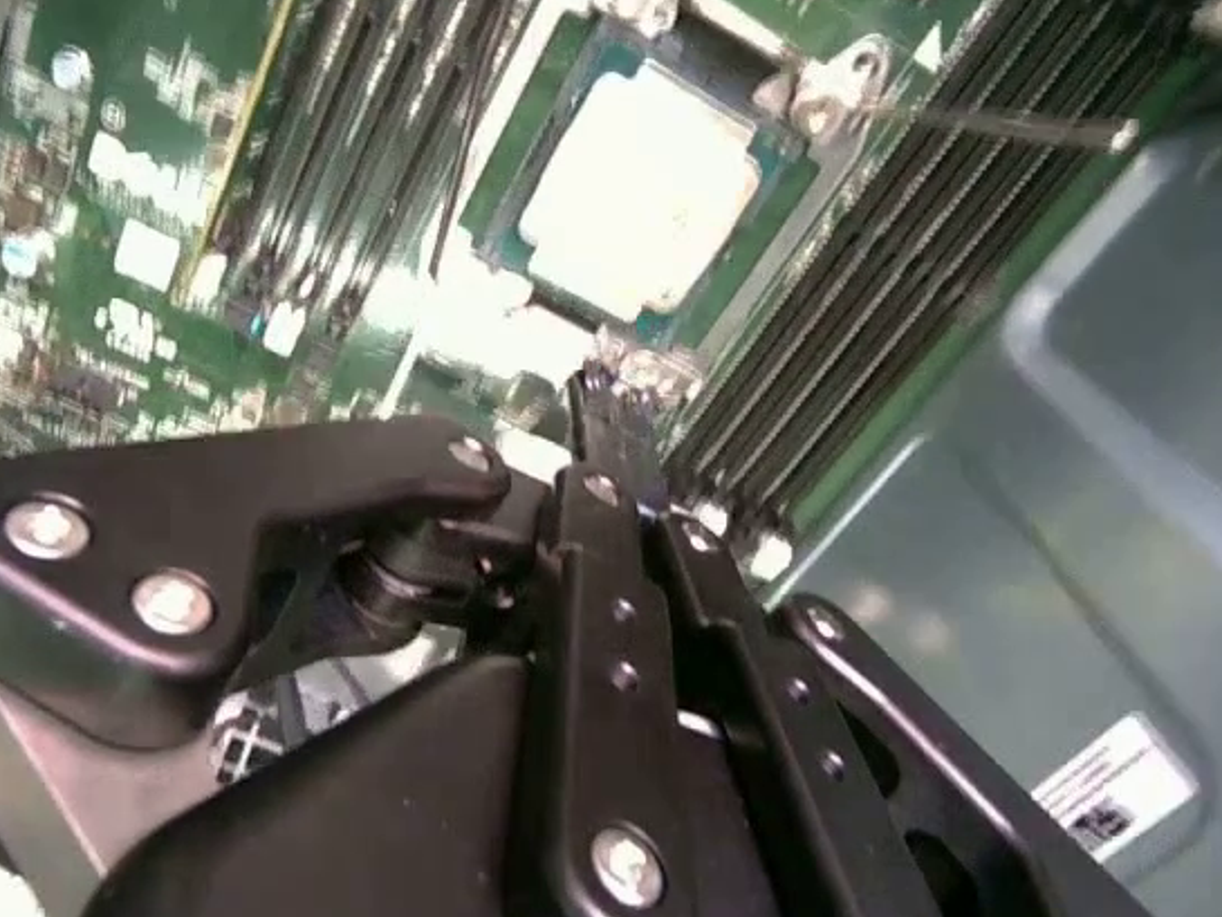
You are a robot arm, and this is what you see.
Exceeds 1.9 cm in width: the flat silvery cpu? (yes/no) yes
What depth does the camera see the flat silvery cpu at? 19.1 cm
